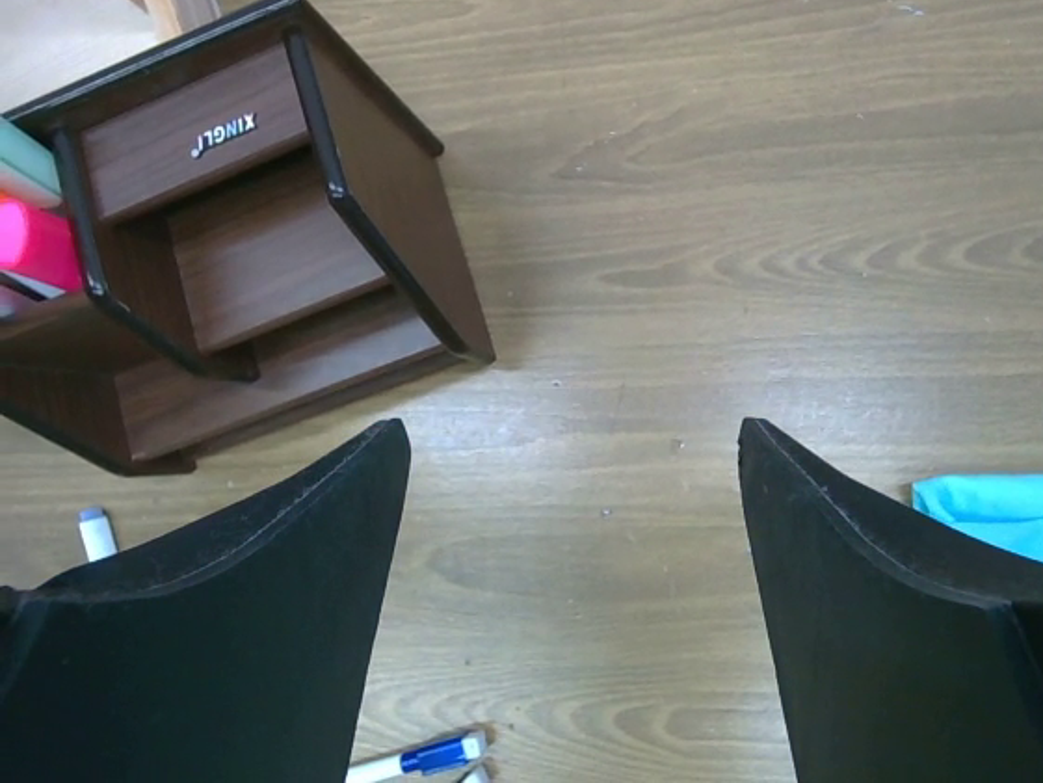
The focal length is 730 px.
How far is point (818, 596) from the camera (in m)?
0.095
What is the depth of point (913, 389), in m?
0.338
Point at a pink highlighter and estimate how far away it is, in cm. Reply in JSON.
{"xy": [34, 235], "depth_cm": 25.7}
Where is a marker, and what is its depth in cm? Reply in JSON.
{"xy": [452, 754], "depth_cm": 33.2}
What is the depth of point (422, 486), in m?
0.371
